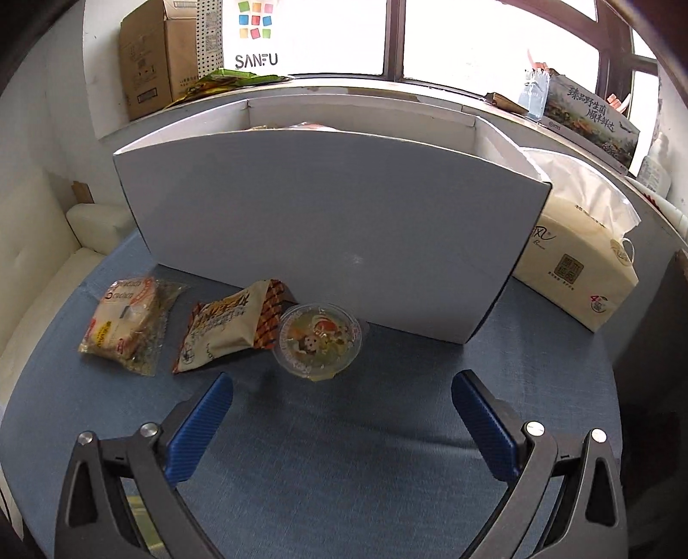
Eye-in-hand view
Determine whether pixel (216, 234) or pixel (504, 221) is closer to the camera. Pixel (504, 221)
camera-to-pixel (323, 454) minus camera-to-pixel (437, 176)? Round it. ~3 centimetres
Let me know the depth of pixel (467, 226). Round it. ~11 centimetres
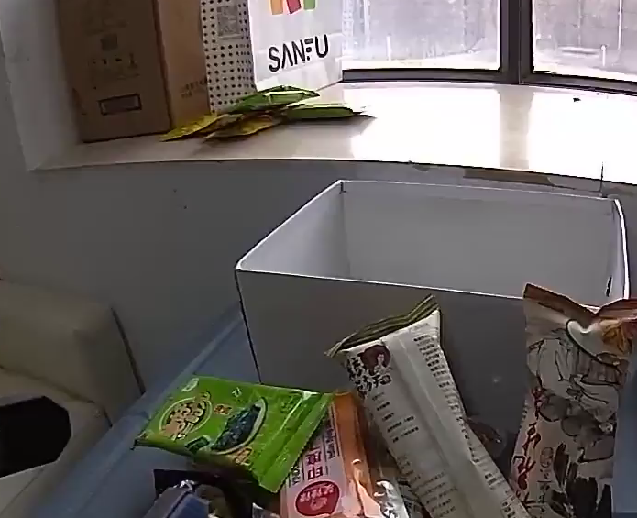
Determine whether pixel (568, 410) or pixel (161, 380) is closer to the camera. Pixel (568, 410)
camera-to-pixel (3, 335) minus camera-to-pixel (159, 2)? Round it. ~22 centimetres
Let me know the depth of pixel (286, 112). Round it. ~85 centimetres
